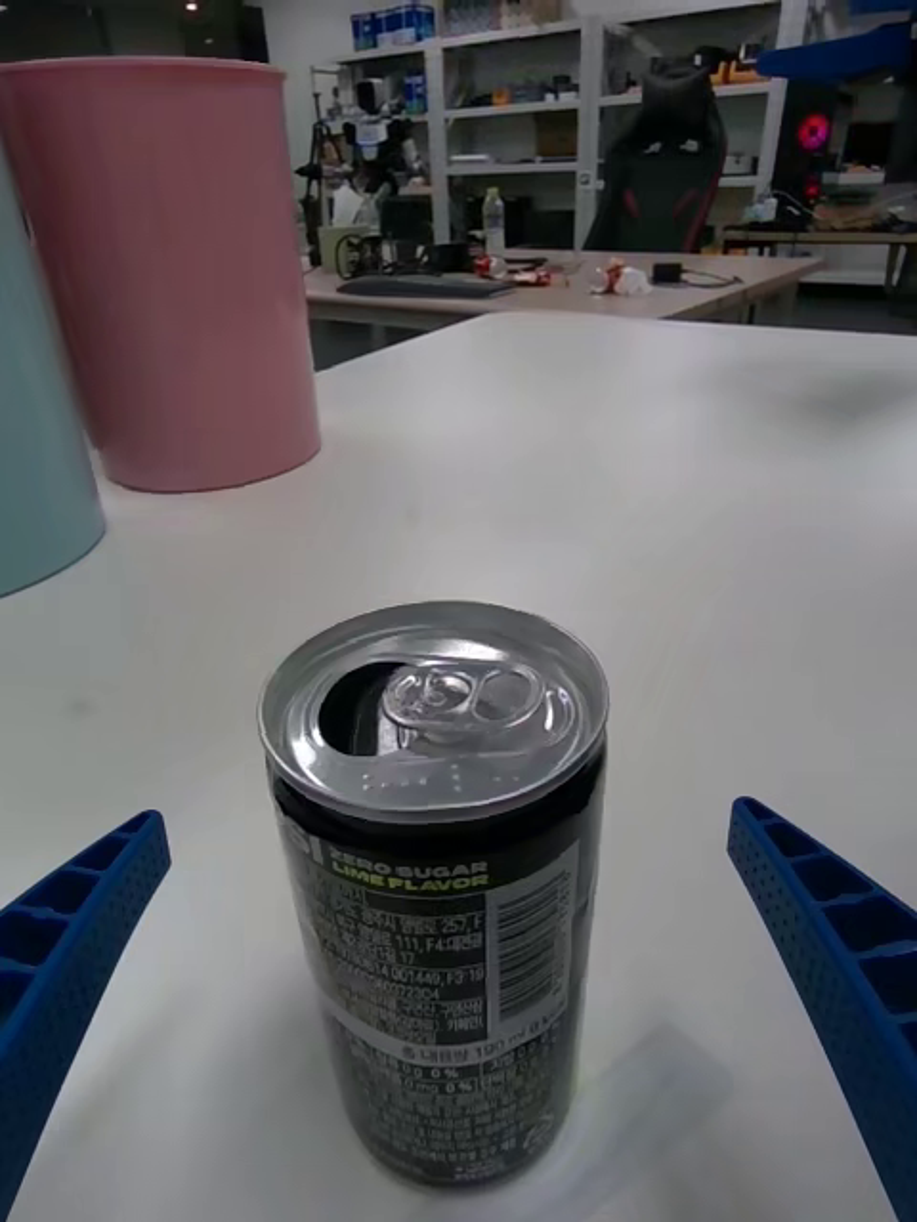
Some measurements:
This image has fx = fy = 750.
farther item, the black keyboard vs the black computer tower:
black computer tower
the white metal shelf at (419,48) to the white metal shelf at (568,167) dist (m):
1.71
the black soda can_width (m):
0.05
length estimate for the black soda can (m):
0.11
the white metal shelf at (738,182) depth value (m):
5.63
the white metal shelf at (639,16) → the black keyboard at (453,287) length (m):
5.67
